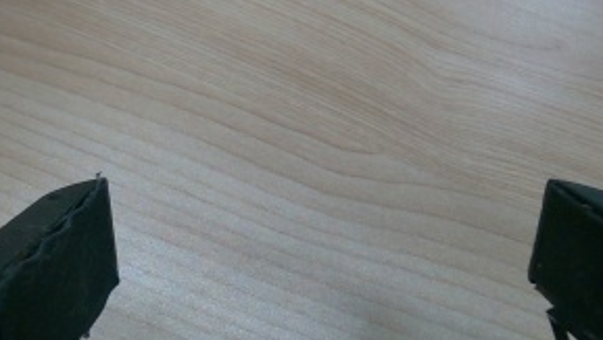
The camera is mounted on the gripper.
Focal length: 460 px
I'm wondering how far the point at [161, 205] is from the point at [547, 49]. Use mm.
They're about 181mm apart.
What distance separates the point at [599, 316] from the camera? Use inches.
Maybe 3.0in.
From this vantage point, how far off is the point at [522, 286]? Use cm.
15.2cm, roughly.
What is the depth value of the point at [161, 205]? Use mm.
144mm or so.
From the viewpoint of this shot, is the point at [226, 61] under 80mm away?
no
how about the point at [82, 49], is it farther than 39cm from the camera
no
